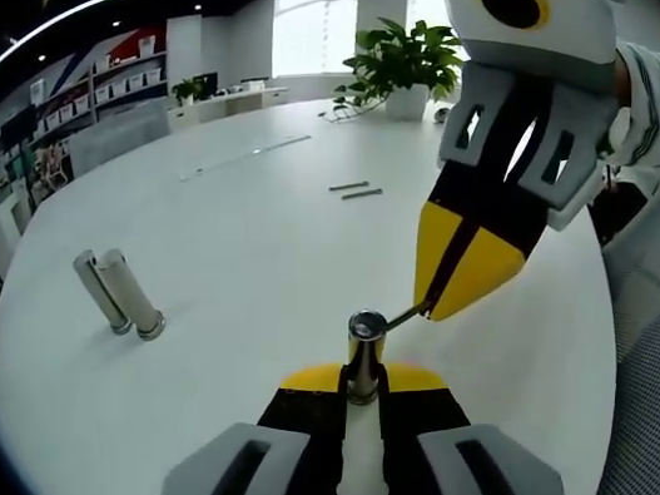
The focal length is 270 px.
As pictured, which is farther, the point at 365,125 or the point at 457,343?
the point at 365,125

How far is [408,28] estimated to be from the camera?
1.85m

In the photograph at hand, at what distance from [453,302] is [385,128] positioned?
25.11 inches

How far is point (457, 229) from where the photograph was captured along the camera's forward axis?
10.0 cm

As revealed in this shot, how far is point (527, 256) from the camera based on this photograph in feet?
0.26

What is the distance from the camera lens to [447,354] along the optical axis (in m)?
0.14

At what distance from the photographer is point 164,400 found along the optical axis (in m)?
0.12

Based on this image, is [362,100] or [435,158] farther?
[362,100]

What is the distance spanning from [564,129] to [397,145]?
450 mm

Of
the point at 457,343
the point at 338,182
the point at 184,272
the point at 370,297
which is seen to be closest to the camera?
the point at 457,343

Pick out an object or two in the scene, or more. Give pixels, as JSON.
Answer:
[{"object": "thin cotter pin", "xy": [406, 315]}]

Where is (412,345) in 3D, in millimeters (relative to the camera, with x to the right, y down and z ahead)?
(49, 60, 149)

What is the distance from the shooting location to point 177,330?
0.16 meters

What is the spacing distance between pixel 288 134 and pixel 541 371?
24.08 inches

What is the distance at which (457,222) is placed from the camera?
0.327 ft

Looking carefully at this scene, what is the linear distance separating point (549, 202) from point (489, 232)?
0.091 feet

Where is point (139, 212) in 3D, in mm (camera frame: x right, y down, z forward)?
(-270, -49, 302)

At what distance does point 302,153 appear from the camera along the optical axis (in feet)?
1.46
